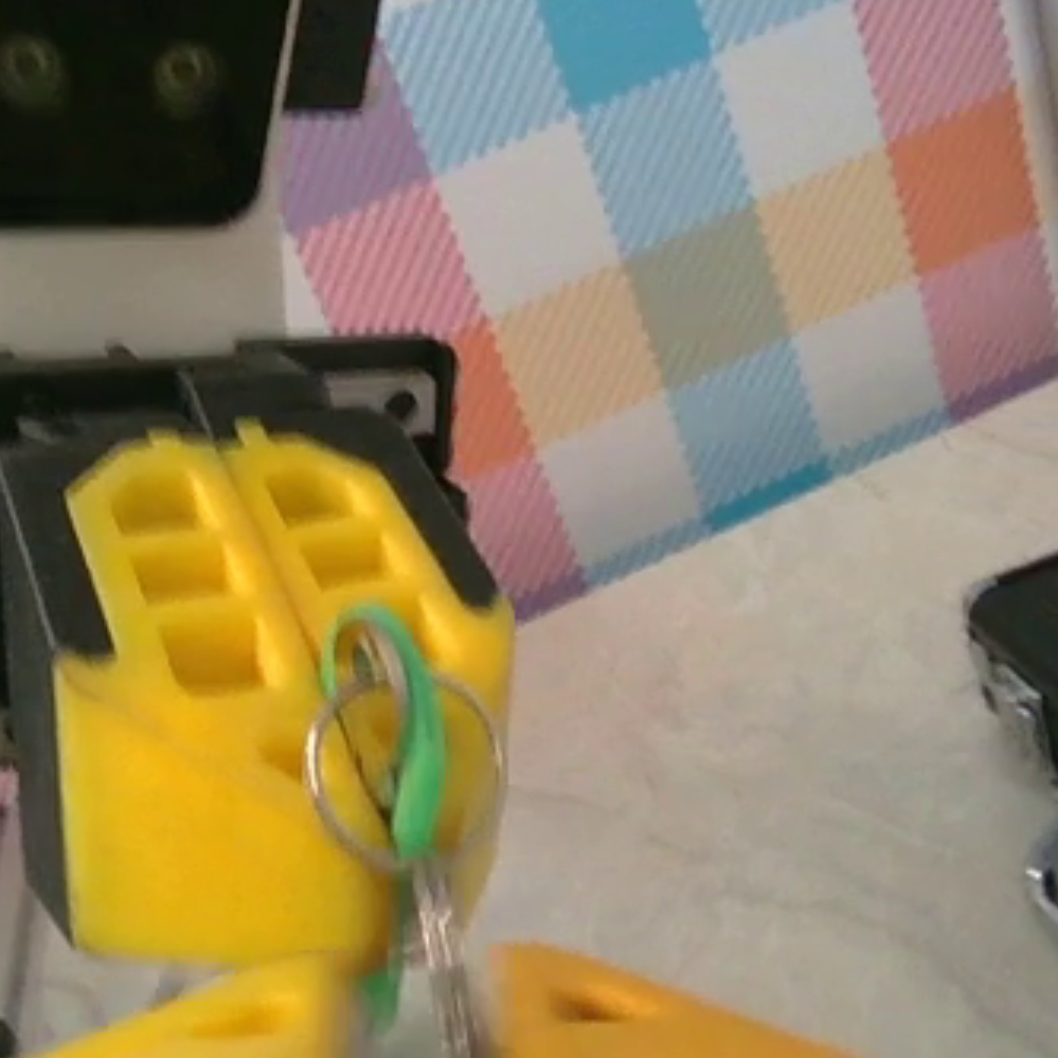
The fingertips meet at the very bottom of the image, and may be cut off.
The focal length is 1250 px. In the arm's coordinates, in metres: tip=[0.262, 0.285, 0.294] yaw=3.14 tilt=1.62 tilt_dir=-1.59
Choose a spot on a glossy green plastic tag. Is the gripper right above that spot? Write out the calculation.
Glossy green plastic tag: pixel (408, 773)
Where the gripper would land: below the picture
Error right in the picture ≈ 0.001 m
Error up in the picture ≈ 0.025 m
Picture right, in the arm's axes = (cos(yaw), sin(yaw)) = (cos(3.14), sin(3.14)) = (-1.000, 0.002)
Picture up, in the arm's axes = (-sin(yaw), cos(yaw)) = (-0.002, -1.000)
Move = error right × picture right + error up × picture up = 0.001 × (-1.000, 0.002) + 0.025 × (-0.002, -1.000) = (-0.001, -0.025) m
Goal = tip + move = (0.262, 0.285) + (-0.001, -0.025) = (0.261, 0.260) m
Distance to move = √((-0.001)² + (-0.025)²) = 0.025 m
Lined up (within 0.02 m)? 0.025 ≥ 0.02, so no
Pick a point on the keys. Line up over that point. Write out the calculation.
Keys: pixel (443, 951)
Where the gripper would land: below the picture
Error right in the picture ≈ -0.001 m
Error up in the picture ≈ 0.020 m
Picture right, in the arm's axes = (cos(yaw), sin(yaw)) = (cos(3.14), sin(3.14)) = (-1.000, 0.002)
Picture up, in the arm's axes = (-sin(yaw), cos(yaw)) = (-0.002, -1.000)
Move = error right × picture right + error up × picture up = -0.001 × (-1.000, 0.002) + 0.020 × (-0.002, -1.000) = (0.001, -0.020) m
Goal = tip + move = (0.262, 0.285) + (0.001, -0.020) = (0.263, 0.265) m
Distance to move = √(0.001² + (-0.020)²) = 0.02002 m
Lined up before the move (within 0.02 m)? 0.02002 ≥ 0.02, so no
